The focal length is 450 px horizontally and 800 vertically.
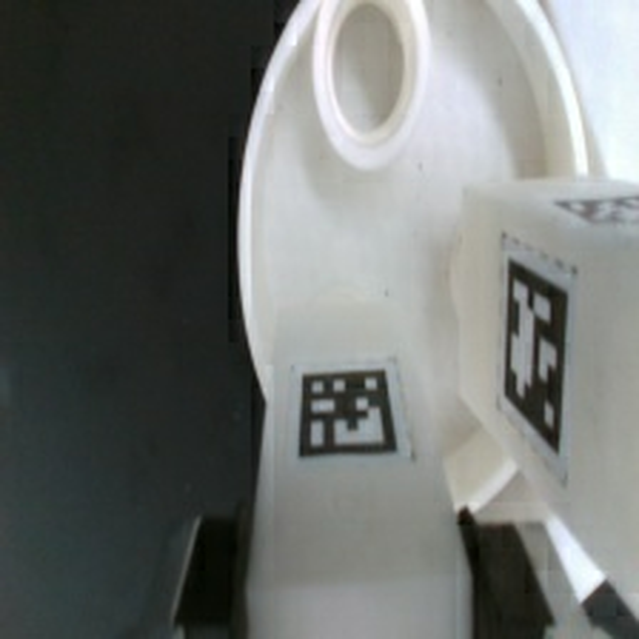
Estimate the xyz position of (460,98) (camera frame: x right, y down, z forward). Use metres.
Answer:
(0.046, -0.041, 0.152)

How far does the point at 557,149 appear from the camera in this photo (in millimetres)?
149

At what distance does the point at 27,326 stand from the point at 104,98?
0.062 metres

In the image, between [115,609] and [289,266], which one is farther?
[115,609]

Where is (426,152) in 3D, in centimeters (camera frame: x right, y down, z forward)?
(3.5, -3.1, 15.6)

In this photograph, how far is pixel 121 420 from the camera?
7.18 inches

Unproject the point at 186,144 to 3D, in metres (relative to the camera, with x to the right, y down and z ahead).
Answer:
(-0.050, -0.035, 0.163)

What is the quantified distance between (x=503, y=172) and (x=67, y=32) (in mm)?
155

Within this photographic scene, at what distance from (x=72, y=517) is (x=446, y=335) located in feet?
0.523

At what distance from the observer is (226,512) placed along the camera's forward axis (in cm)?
18.6

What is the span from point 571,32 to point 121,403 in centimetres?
17.9

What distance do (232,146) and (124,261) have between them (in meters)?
0.049

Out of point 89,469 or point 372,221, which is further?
point 89,469

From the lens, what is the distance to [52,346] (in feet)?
0.588

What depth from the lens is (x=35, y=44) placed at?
0.162 m

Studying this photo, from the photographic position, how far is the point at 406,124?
0.497 ft

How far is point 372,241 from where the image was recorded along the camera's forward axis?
6.37 inches

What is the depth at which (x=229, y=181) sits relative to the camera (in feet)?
0.540

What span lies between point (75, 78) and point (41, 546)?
0.372ft

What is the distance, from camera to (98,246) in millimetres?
172
